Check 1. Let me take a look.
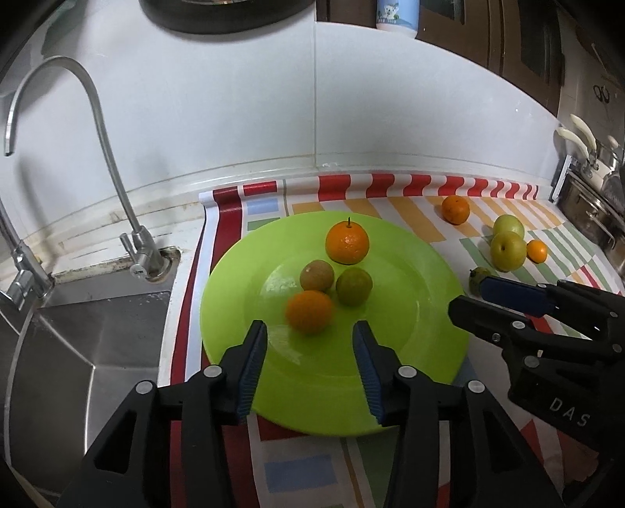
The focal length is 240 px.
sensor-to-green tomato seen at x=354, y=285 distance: 0.18 m
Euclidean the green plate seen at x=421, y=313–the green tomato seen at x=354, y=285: 0.06 m
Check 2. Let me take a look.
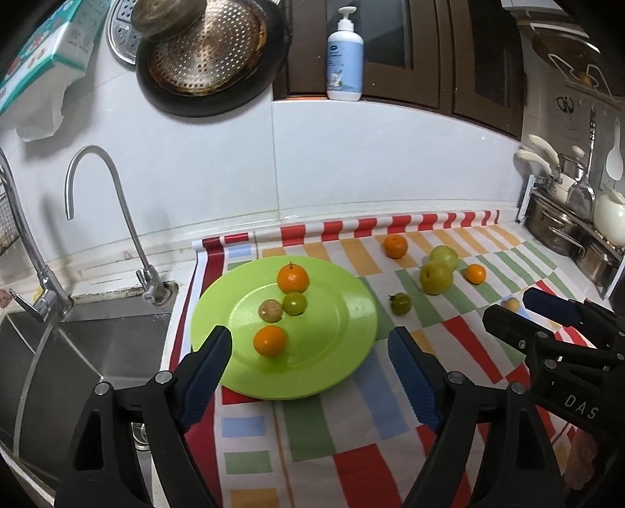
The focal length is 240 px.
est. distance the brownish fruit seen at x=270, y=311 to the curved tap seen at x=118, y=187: 0.26 m
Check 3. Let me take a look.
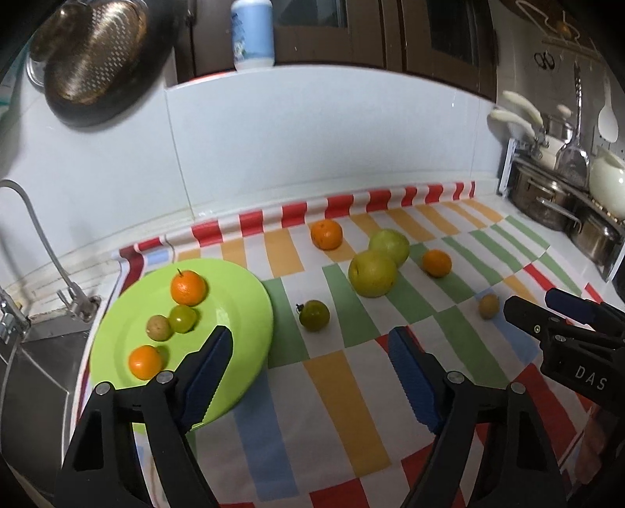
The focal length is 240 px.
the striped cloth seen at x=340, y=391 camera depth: 0.17 m
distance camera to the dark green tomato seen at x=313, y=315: 0.21 m
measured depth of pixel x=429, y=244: 0.32 m
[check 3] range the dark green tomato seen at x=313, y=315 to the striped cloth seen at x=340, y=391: 0.07 m
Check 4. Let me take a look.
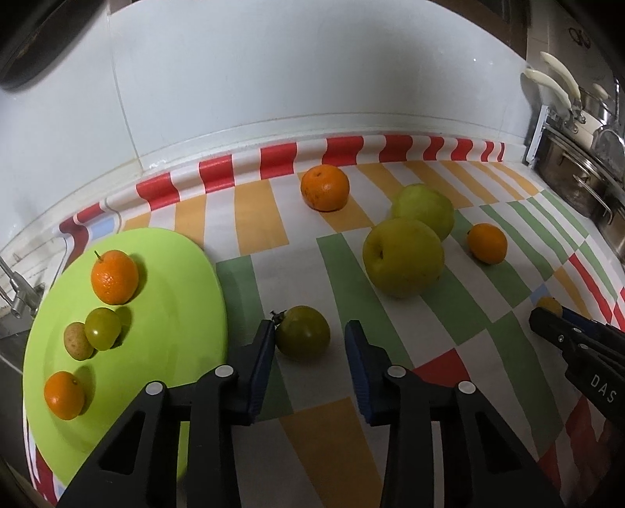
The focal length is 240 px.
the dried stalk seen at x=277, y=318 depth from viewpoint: 0.12 m
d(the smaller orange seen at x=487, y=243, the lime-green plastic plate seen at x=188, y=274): 0.22 m
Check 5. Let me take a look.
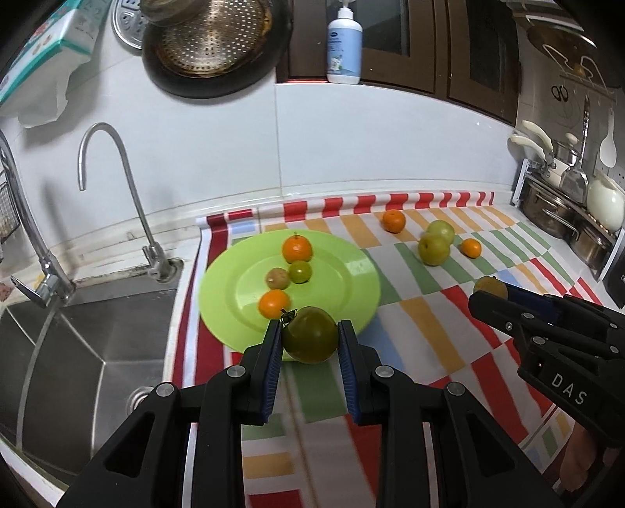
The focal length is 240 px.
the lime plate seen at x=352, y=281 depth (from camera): 0.29 m
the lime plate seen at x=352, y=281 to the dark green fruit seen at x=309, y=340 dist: 0.19 m
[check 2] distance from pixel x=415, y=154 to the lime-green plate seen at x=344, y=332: 0.36 m
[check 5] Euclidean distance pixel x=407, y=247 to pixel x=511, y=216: 0.42 m
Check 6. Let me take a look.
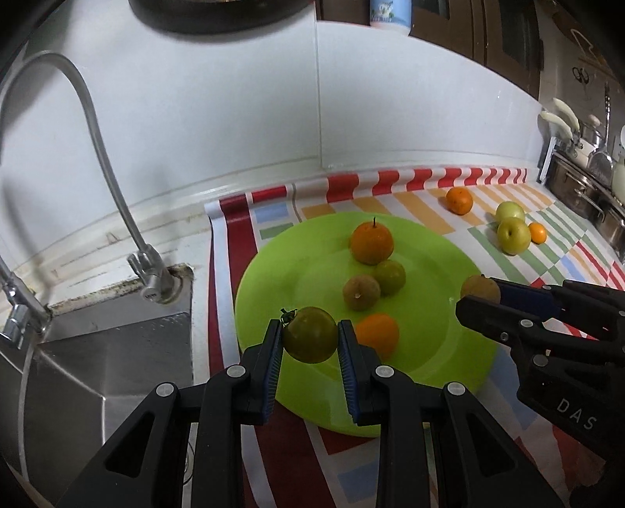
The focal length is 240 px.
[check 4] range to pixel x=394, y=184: 0.24 m
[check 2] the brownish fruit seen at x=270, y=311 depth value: 0.27 m
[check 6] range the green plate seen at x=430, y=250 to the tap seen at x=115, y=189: 0.30 m
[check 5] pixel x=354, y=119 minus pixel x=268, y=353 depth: 0.27 m
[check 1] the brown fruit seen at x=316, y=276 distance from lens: 0.19 m
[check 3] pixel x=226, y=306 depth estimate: 0.24 m
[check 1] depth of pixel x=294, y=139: 0.28 m
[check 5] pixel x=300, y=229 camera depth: 0.37 m
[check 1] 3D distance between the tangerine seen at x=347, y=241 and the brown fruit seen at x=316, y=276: 0.05 m
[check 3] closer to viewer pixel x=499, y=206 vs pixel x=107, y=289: pixel x=107, y=289
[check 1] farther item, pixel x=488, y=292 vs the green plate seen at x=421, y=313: the green plate seen at x=421, y=313
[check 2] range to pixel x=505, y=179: 0.46 m
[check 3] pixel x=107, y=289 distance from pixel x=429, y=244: 0.51 m
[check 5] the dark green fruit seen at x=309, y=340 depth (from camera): 0.11 m
